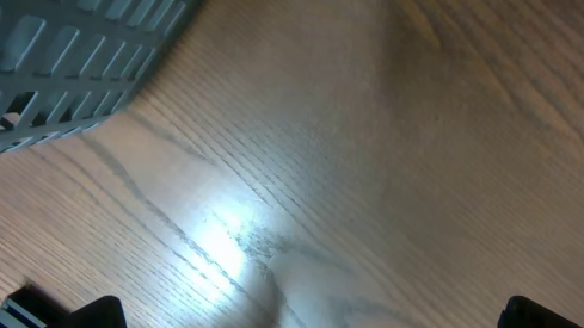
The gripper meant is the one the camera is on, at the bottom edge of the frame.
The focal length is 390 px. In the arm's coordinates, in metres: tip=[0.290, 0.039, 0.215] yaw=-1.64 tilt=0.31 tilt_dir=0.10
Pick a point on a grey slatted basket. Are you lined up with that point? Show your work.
Grey slatted basket: pixel (49, 38)
Where the gripper would land: (322, 183)
Offset right in the image ≈ -0.117 m
Offset up in the image ≈ 0.083 m
Image right, in the arm's axes = (cos(yaw), sin(yaw)) = (cos(-1.64), sin(-1.64)) = (-0.069, -0.998)
Image up, in the arm's axes = (-sin(yaw), cos(yaw)) = (0.998, -0.069)
Move = offset right × image right + offset up × image up = -0.117 × (-0.069, -0.998) + 0.083 × (0.998, -0.069) = (0.091, 0.111) m
Target = tip + move = (0.290, 0.039) + (0.091, 0.111) = (0.381, 0.150) m
Distance to move = √(0.091² + 0.111²) = 0.144 m
Lined up (within 0.02 m)? 0.144 ≥ 0.02, so no
